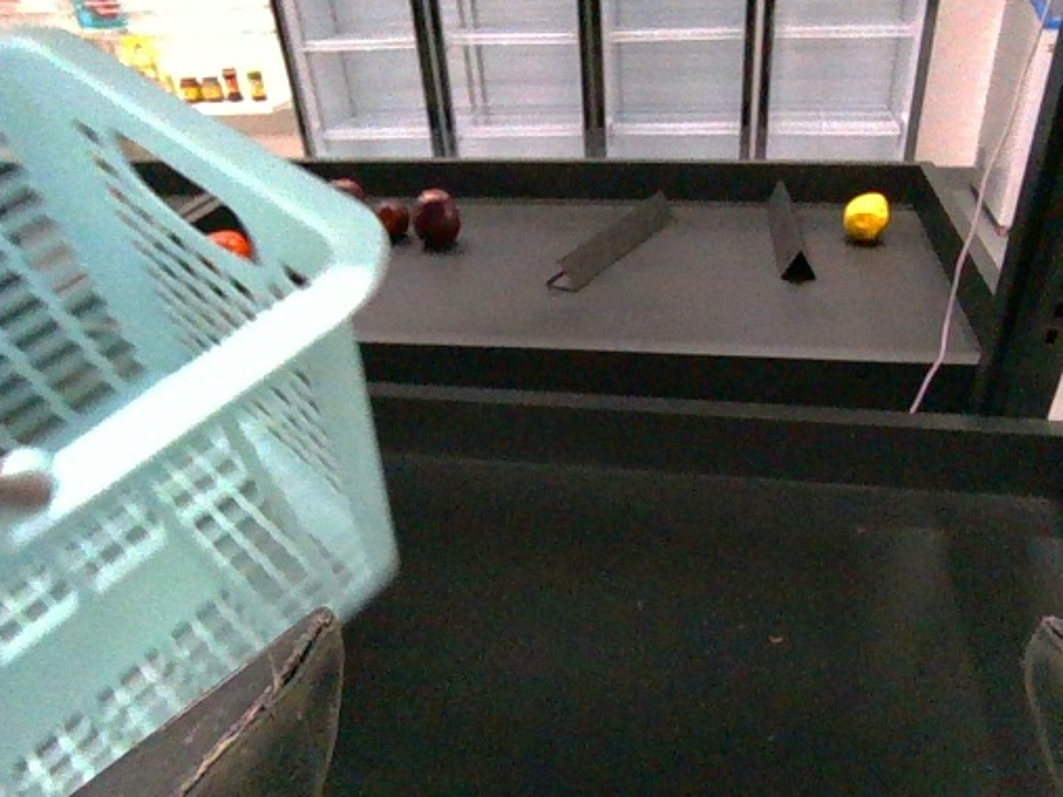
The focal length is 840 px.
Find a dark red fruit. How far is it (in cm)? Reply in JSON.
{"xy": [436, 218], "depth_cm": 132.1}
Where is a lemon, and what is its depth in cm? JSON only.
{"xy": [869, 212], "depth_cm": 128.9}
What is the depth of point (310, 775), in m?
0.09
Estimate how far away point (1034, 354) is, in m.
0.73
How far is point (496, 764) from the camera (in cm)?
55.1
